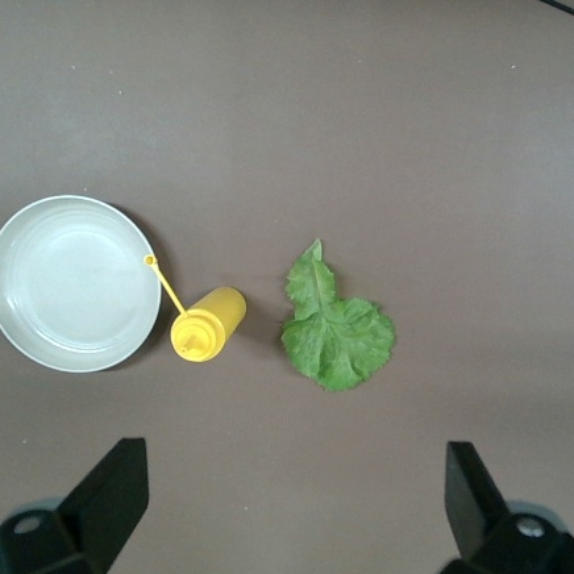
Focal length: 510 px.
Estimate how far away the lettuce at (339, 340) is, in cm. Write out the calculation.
Real size ≈ 14.1 cm
Edges: (286, 280), (369, 374)
Apparent size = sqrt((369 - 286)^2 + (374 - 280)^2) = 125 px
Depth = focal length * real size / apparent size = 510 * 14.1 / 125 = 57.5 cm
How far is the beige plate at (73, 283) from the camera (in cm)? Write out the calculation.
Real size ≈ 19.6 cm
Edges: (49, 198), (95, 370)
Apparent size = sqrt((95 - 49)^2 + (370 - 198)^2) = 178 px
Depth = focal length * real size / apparent size = 510 * 19.6 / 178 = 56.2 cm
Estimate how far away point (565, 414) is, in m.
0.576
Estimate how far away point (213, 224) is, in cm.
56.7
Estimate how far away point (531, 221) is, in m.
0.557
